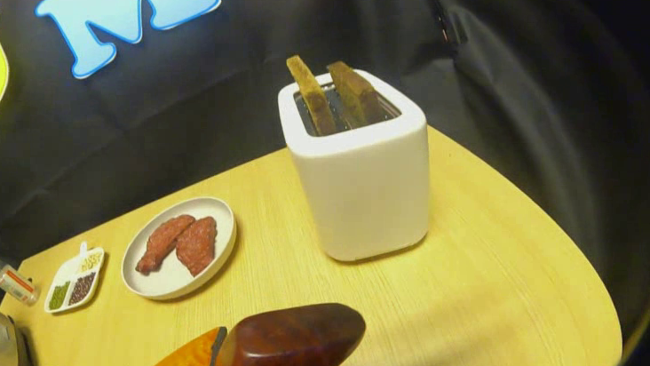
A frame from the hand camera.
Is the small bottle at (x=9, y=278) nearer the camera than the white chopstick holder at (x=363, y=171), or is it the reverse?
I'd say the white chopstick holder.
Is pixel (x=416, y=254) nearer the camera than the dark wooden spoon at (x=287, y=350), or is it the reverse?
I'd say the dark wooden spoon at (x=287, y=350).
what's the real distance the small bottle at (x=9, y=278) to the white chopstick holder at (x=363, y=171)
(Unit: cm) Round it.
67 centimeters
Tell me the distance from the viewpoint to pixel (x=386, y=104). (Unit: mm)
It's about 238 millimeters away.
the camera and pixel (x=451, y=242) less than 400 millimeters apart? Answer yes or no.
yes
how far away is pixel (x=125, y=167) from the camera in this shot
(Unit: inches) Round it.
20 inches from the camera.
